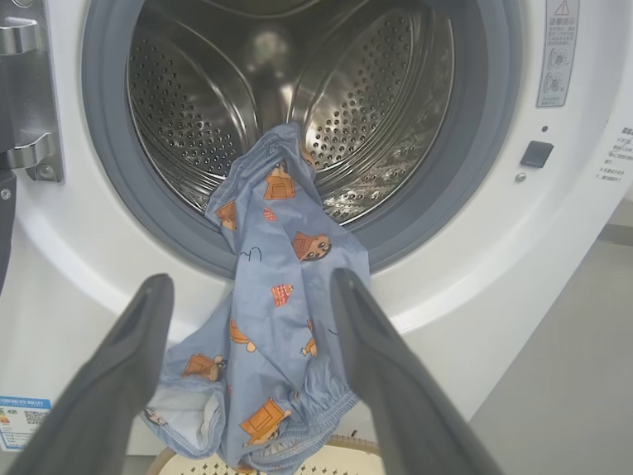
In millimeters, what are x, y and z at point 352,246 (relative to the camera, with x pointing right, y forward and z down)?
(33, 387, 8)

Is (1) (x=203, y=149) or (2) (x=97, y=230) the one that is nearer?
(2) (x=97, y=230)

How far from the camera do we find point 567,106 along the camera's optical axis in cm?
34.9

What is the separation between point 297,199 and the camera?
1.483ft

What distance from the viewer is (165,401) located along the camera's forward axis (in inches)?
14.95

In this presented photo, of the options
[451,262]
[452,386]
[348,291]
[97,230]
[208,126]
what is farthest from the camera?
[208,126]

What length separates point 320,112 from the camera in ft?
2.208

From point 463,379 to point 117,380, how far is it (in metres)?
0.492

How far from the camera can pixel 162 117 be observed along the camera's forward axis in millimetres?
635

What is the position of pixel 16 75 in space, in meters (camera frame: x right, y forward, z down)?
(-0.198, 0.239, -0.108)

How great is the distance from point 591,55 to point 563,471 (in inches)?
24.23

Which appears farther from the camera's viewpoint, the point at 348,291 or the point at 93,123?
the point at 93,123

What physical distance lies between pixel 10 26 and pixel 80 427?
282 mm

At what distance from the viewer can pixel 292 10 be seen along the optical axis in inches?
22.22

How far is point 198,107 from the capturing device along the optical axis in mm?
637

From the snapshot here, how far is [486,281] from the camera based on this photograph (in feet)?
1.357

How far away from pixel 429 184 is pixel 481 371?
24.3cm

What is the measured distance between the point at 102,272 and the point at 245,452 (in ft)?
0.692

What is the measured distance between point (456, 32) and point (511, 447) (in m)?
0.621

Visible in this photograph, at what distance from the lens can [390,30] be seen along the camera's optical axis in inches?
24.89

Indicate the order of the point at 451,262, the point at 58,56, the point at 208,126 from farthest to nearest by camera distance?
the point at 208,126
the point at 451,262
the point at 58,56

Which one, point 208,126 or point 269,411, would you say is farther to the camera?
point 208,126

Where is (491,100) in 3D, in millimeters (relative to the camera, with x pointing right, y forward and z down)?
(137, 333, -108)
